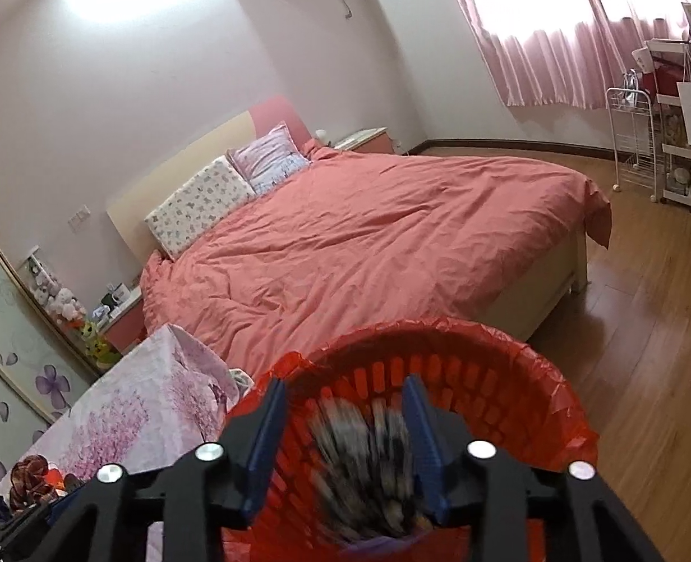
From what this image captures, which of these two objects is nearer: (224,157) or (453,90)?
(224,157)

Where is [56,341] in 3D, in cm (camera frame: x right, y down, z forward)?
(-203.5, 38.7, 177.9)

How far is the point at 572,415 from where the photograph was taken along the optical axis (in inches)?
6.19

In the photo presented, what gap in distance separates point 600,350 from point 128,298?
2432 mm

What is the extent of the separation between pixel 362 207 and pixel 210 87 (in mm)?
1684

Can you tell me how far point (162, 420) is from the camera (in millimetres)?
302

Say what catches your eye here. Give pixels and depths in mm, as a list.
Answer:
- bin [487, 383]: 233 mm

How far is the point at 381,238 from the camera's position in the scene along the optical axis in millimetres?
955

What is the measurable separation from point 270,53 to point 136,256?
1.742m

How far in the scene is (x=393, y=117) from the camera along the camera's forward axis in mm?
2755

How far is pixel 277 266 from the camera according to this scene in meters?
1.130

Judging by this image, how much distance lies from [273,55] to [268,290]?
2.076 m

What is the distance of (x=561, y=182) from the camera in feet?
2.666

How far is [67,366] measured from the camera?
173.9 cm

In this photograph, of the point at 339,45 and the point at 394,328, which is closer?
the point at 394,328

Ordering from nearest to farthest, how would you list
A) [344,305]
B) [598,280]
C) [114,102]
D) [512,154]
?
1. [344,305]
2. [598,280]
3. [114,102]
4. [512,154]

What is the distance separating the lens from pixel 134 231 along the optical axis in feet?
6.445

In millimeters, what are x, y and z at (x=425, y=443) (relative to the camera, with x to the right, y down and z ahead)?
(21, 43, 84)
